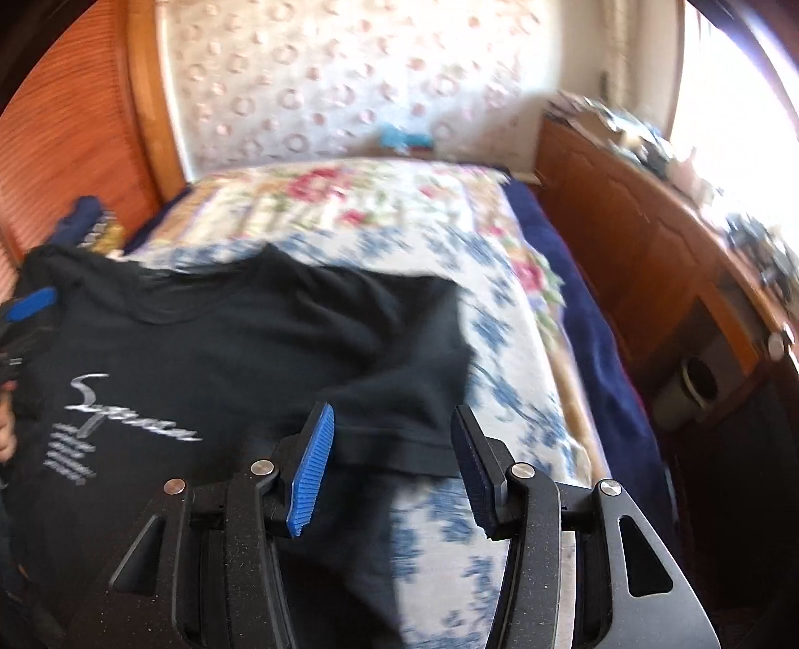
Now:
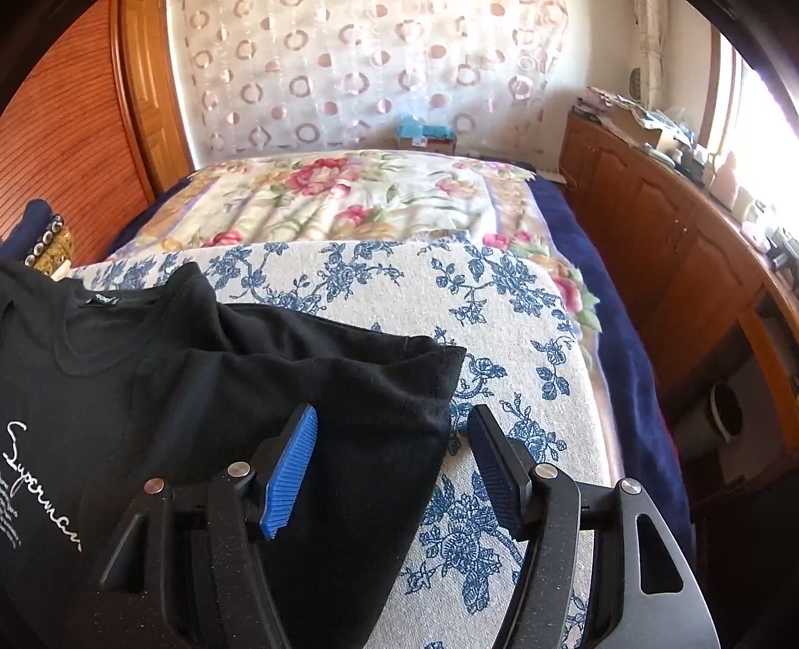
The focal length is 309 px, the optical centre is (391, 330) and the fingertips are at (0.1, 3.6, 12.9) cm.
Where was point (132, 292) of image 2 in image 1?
[210, 265]
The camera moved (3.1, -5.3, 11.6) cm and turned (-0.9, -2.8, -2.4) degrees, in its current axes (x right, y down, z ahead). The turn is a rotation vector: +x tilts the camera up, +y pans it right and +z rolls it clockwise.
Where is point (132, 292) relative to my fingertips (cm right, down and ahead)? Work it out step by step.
Match in image 1: (210, 265)
Lens distortion: too large to triangulate
Depth ≈ 16.5 cm
Right of the camera ≈ -19.0 cm
Down from the camera ≈ -2.8 cm
Offset = (right, down, depth) - fingertips = (-19.0, -2.8, 16.5) - (0.1, 3.6, 12.9) = (-19.1, -6.4, 3.6) cm
Between the fingers? no
